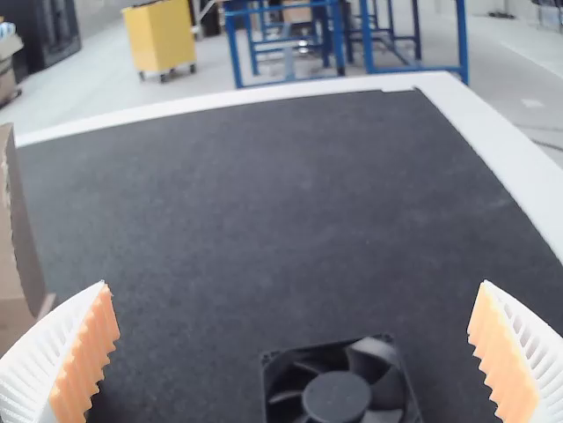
Work out how far point [259, 235] is from point [142, 287].
A) 61.8 centimetres
B) 13.7 centimetres
C) 29.1 centimetres
Answer: B
Work out how far point [542, 93] is from point [74, 129].
A) 974.3 centimetres
B) 1566.1 centimetres
C) 606.1 centimetres
D) 377.1 centimetres
Answer: D
Work out how far point [42, 23] is from point [246, 355].
A) 734.1 centimetres
B) 393.4 centimetres
Answer: A
Does the gap between the lens and point [259, 235] exceed 70 centimetres?
A) No
B) Yes
Answer: A
Point [262, 339] and point [74, 129]: which is further from the camera?
A) point [74, 129]
B) point [262, 339]
Answer: A
Point [542, 93] nearer to the lens than point [246, 355]?
A) No
B) Yes
Answer: A
How far away from the viewer does point [42, 23] sit?
A) 160.4 centimetres
B) 306.5 centimetres
C) 585.6 centimetres
Answer: C
Looking at this photo, what's the depth of point [142, 287]?
A) 25.8 centimetres
B) 45.5 centimetres
Answer: B
